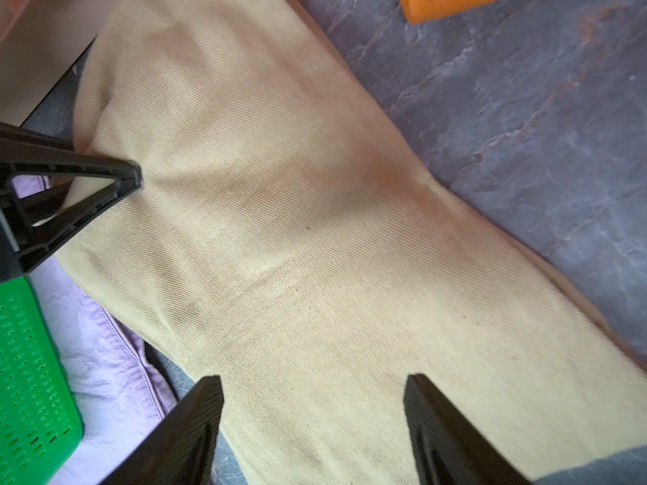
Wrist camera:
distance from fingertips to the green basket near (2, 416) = 30.2cm
